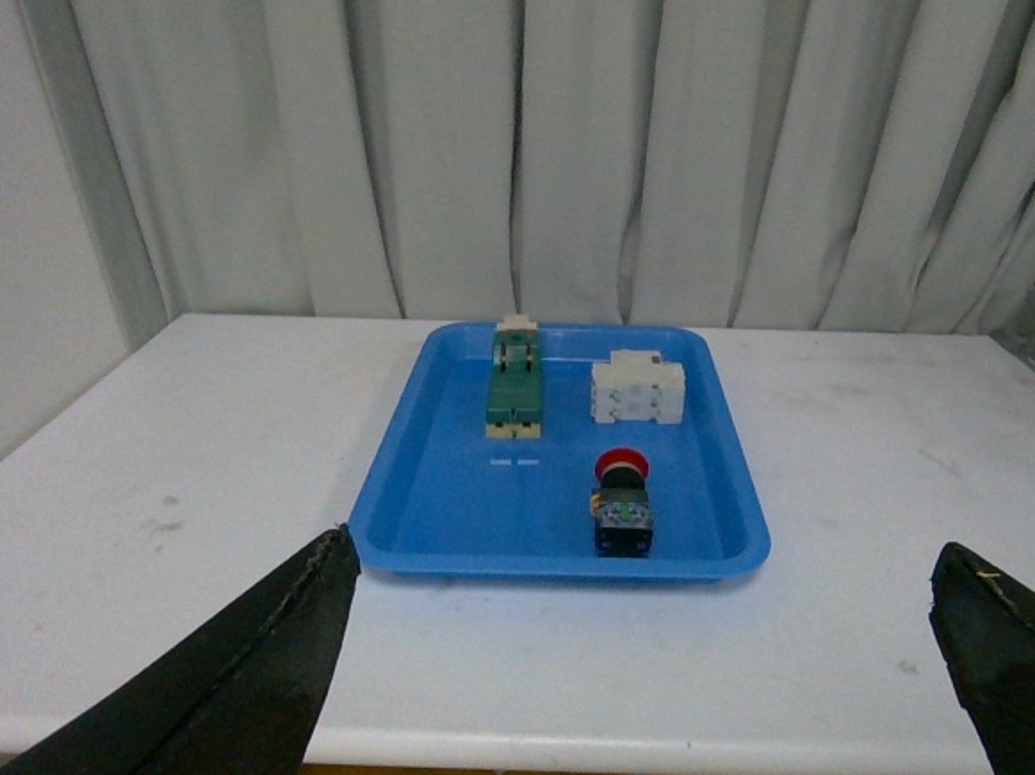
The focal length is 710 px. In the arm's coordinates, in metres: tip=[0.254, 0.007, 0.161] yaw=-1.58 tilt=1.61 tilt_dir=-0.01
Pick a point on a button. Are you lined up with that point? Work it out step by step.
Button: pixel (620, 501)
Spot straight below the gripper: below the image
Gap right in the image ≈ 0.029 m
Gap up in the image ≈ 0.296 m
Image right, in the arm's axes = (cos(yaw), sin(yaw)) = (cos(-1.58), sin(-1.58)) = (-0.009, -1.000)
Image up, in the arm's axes = (-sin(yaw), cos(yaw)) = (1.000, -0.009)
Move = gap right * image right + gap up * image up = 0.029 * (-0.009, -1.000) + 0.296 * (1.000, -0.009) = (0.296, -0.032) m
Target = tip + move = (0.254, 0.007) + (0.296, -0.032) = (0.550, -0.025) m
Distance to move = sqrt(0.296^2 + (-0.032)^2) = 0.298 m
Lined up (within 0.02 m)? 0.298 >= 0.02, so no
